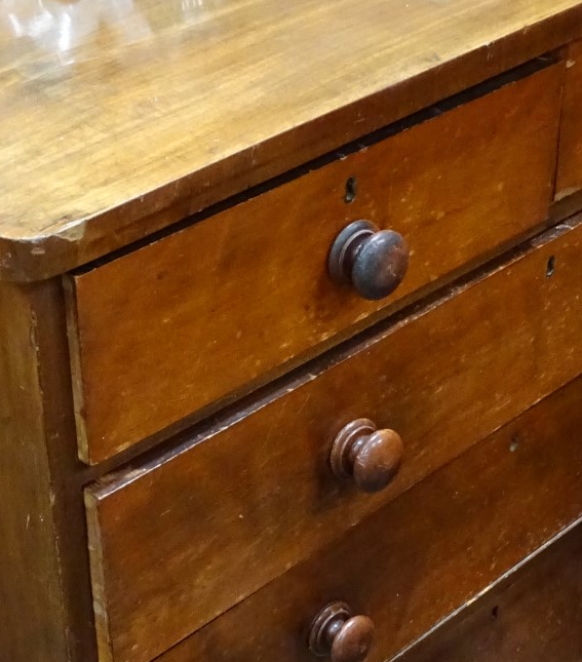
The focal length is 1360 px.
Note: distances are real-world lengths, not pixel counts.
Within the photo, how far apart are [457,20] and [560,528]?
579 mm

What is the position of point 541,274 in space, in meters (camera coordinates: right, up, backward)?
(0.21, 0.05, -1.13)

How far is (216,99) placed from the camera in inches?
34.3

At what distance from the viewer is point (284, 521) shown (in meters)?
1.00

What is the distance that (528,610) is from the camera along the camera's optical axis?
1388 mm

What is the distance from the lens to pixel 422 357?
3.45 feet

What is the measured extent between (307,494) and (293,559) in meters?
0.05

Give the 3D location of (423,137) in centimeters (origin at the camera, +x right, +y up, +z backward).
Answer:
(9, 13, -95)

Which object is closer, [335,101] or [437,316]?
[335,101]

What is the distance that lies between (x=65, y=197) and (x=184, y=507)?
246 mm

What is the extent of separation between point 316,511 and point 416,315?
166 mm

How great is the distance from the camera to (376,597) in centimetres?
115

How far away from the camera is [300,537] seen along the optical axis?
102 centimetres

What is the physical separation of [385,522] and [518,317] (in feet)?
0.67

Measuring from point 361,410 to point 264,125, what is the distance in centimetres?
27

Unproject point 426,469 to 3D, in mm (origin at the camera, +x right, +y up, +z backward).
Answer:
(111, -114, -1115)

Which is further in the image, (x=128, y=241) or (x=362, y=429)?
(x=362, y=429)

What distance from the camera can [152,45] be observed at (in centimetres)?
94

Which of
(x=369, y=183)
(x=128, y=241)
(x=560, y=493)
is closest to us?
(x=128, y=241)

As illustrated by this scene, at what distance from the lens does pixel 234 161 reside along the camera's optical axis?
81 centimetres

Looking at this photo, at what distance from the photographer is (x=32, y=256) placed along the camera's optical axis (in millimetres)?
731

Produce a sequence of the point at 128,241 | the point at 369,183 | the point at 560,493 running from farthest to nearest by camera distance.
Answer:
the point at 560,493
the point at 369,183
the point at 128,241
